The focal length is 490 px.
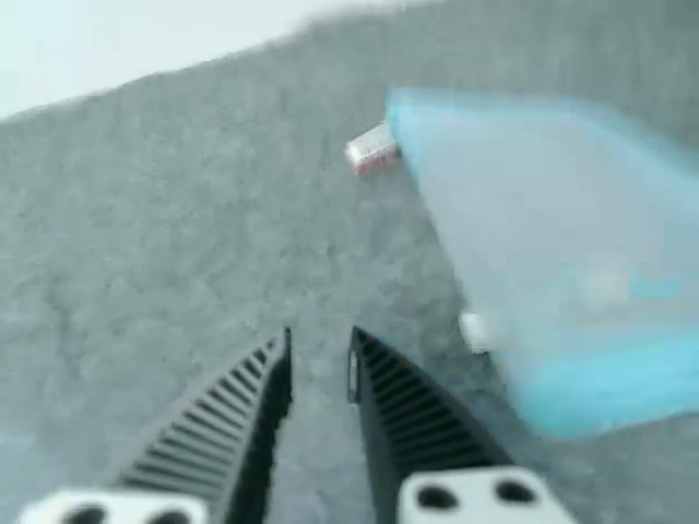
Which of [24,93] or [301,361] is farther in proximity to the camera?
[24,93]

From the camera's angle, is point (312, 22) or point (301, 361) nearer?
point (301, 361)

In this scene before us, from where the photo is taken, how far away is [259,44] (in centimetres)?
38.4

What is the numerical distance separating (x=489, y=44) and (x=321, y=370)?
24.3 centimetres

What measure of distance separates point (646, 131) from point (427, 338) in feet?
0.555

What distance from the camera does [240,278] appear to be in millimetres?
278

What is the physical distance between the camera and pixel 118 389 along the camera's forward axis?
0.256m

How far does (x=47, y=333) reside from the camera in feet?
0.918

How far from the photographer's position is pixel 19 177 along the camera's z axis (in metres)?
0.353

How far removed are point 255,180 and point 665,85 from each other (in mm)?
248

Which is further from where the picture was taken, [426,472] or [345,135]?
[345,135]

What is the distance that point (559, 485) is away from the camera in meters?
0.199

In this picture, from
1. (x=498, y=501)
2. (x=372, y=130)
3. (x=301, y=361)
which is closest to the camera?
(x=498, y=501)

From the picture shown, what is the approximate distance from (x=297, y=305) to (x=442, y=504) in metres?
0.194

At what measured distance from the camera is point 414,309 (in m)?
0.249

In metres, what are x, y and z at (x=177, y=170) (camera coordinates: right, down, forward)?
(-0.113, -0.063, 0.326)

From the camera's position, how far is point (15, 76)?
15.32 inches

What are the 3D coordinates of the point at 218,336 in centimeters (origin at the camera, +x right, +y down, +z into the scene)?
(-6.9, 3.8, 26.2)

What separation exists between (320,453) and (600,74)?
26.9 centimetres

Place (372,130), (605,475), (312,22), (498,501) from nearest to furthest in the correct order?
(498,501) < (605,475) < (372,130) < (312,22)

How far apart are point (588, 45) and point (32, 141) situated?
397 mm

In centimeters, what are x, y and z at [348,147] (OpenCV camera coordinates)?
(0.0, -7.4, 31.0)

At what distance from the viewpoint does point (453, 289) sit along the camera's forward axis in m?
0.250
